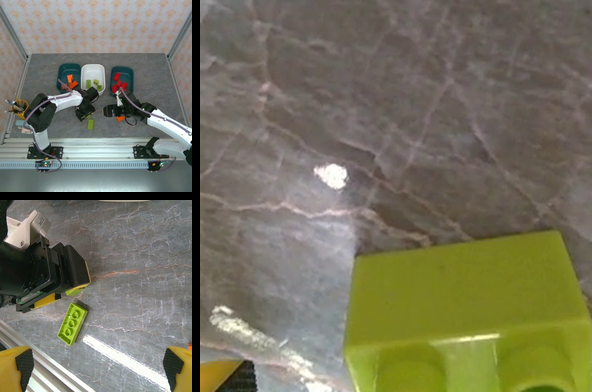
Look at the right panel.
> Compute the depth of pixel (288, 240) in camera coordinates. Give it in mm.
Around 88 mm.
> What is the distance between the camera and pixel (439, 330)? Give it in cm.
About 7.2 cm.
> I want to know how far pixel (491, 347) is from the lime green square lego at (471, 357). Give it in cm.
I get 0.3 cm.
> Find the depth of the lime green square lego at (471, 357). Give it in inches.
The camera is 2.9 in from the lime green square lego at (471, 357).
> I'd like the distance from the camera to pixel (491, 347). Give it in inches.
2.8 in or so.
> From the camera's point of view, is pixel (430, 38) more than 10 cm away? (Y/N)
N
